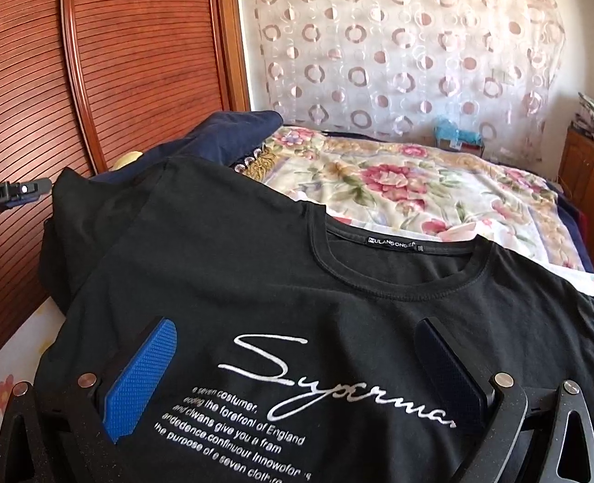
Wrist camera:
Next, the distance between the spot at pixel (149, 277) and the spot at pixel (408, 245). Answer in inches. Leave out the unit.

10.4

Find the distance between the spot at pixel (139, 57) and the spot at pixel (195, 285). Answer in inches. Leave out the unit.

38.0

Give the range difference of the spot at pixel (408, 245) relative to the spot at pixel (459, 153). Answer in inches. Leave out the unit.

-32.9

